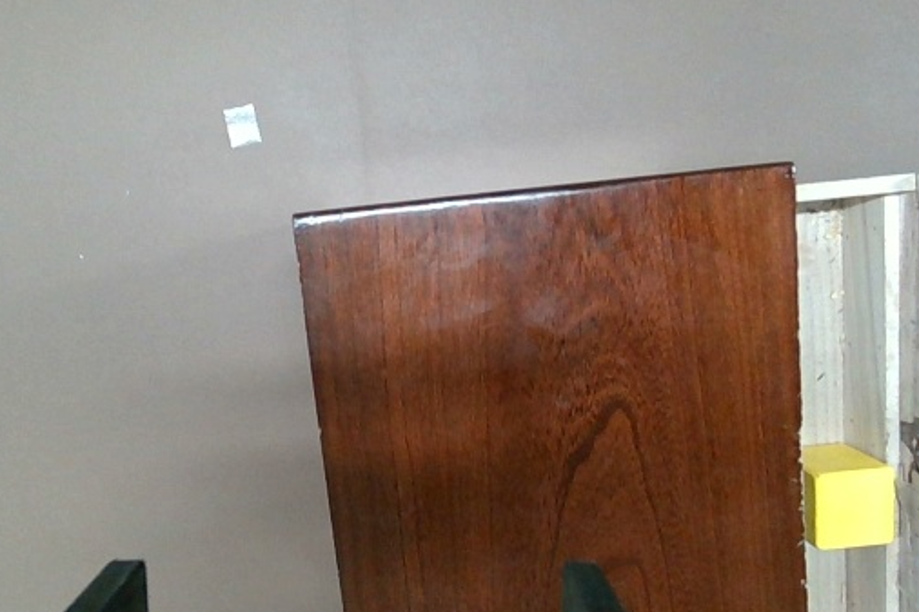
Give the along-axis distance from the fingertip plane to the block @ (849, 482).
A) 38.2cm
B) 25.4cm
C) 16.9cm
B)

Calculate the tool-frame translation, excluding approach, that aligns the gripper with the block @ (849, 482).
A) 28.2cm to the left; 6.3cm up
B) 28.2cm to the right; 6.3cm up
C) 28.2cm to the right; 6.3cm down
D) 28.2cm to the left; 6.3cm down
C)

